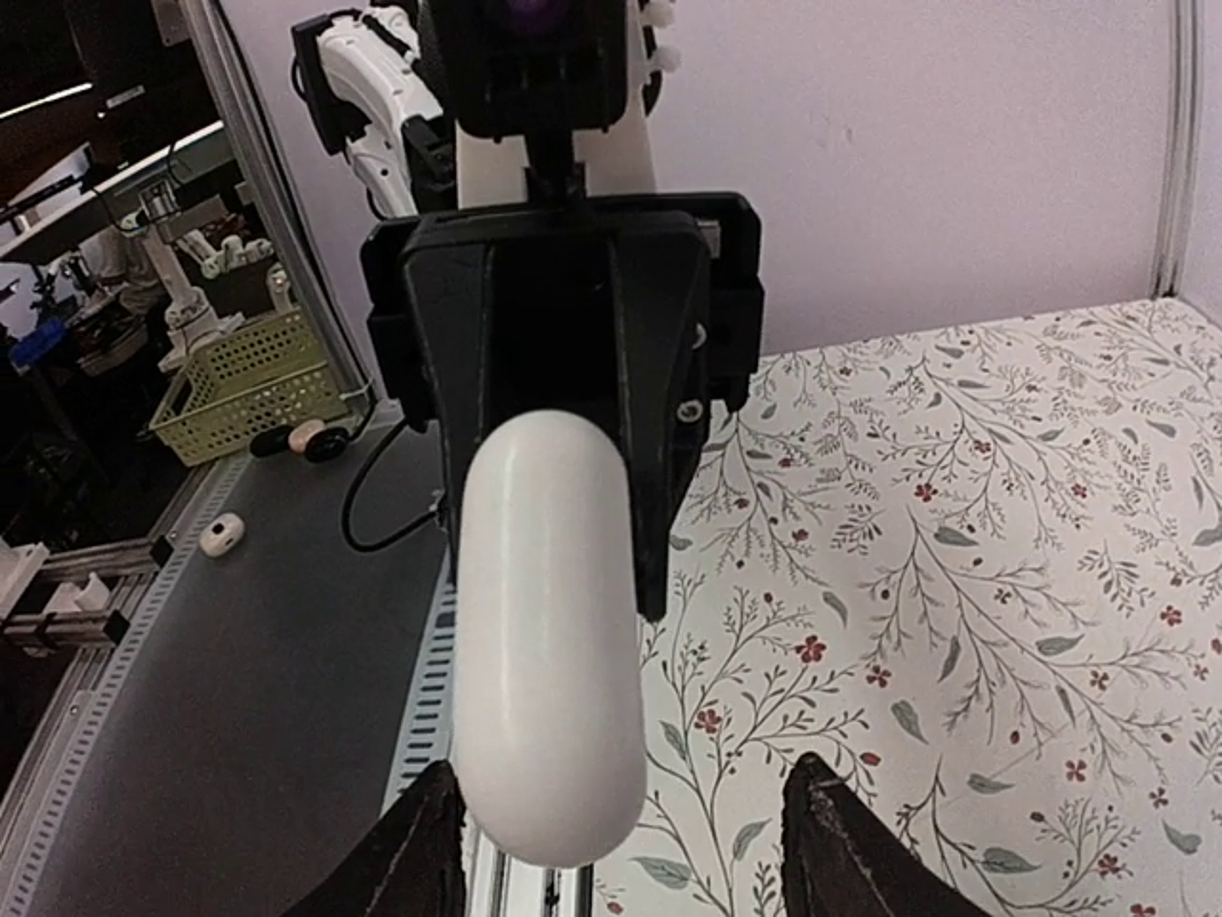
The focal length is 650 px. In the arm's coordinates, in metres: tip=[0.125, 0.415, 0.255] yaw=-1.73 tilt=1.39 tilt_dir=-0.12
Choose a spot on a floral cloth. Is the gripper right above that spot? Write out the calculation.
Floral cloth: pixel (948, 545)
Spot straight below the gripper: (621, 788)
Gap right in the picture ~ 0.183 m
Gap up in the picture ~ 0.244 m
Picture right, in the arm's axes = (cos(yaw), sin(yaw)) = (cos(-1.73), sin(-1.73)) = (-0.159, -0.987)
Picture up, in the arm's axes = (-sin(yaw), cos(yaw)) = (0.987, -0.159)
Move = gap right * picture right + gap up * picture up = 0.183 * (-0.159, -0.987) + 0.244 * (0.987, -0.159) = (0.212, -0.219) m
New position = tip + move = (0.125, 0.415) + (0.212, -0.219) = (0.337, 0.196) m
Length of the move = sqrt(0.212**2 + (-0.219)**2) = 0.305 m
Lined up (within 0.02 m)? 0.305 >= 0.02, so no
